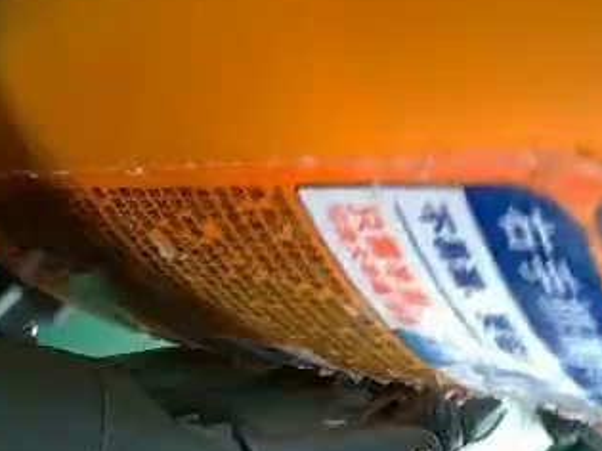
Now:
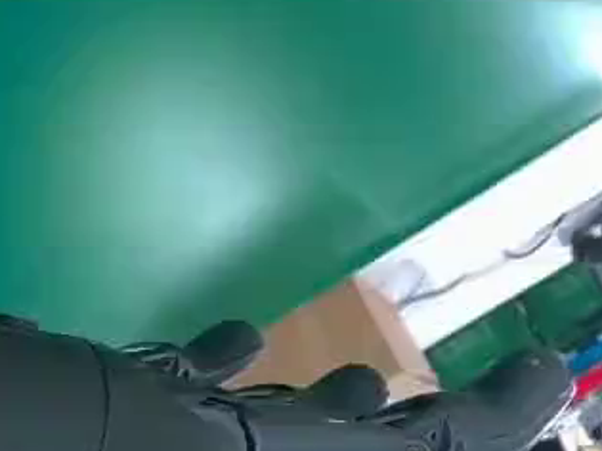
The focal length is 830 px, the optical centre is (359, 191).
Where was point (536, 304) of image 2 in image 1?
out of view
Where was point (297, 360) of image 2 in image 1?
out of view
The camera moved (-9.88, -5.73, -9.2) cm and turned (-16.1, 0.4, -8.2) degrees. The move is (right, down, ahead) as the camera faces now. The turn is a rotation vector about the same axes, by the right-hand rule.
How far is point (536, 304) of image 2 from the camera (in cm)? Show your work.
Same point in image 1: out of view, so can't triangulate
Depth by eye ≈ 242.1 cm
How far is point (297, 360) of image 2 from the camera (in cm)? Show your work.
Same point in image 1: out of view, so can't triangulate
Depth by eye ≈ 82.1 cm
